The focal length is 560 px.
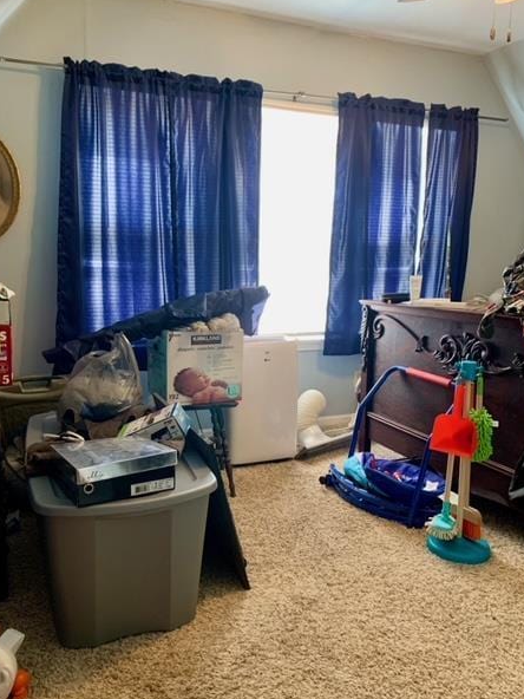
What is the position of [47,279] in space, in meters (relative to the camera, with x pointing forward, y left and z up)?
(2.87, 1.11, 0.37)

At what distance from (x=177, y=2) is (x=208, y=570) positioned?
9.11 feet

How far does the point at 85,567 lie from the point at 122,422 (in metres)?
0.62

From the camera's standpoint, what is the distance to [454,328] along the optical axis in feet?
7.63

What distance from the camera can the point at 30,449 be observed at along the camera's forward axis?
1712mm

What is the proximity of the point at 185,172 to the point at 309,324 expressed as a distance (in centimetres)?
125

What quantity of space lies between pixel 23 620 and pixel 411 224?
2989mm

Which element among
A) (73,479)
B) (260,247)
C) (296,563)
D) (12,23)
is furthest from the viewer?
(260,247)

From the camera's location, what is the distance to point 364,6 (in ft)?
9.71

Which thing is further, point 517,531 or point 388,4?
point 388,4

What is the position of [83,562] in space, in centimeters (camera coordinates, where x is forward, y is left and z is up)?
(150, 48, -58)

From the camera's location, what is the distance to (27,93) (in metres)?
2.71

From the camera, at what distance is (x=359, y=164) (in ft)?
10.9

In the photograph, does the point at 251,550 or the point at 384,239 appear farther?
the point at 384,239

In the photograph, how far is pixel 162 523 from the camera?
5.13 feet

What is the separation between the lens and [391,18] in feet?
10.2

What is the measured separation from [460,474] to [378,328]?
94 cm

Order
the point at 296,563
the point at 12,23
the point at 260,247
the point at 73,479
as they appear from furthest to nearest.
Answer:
1. the point at 260,247
2. the point at 12,23
3. the point at 296,563
4. the point at 73,479

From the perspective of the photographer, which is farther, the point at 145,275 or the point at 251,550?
the point at 145,275

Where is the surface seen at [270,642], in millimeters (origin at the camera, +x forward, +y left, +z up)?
(1606, -25, -845)

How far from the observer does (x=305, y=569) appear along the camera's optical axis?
1.99 m

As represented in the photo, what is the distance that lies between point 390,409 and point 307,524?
0.73m

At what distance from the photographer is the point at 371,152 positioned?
11.0 ft
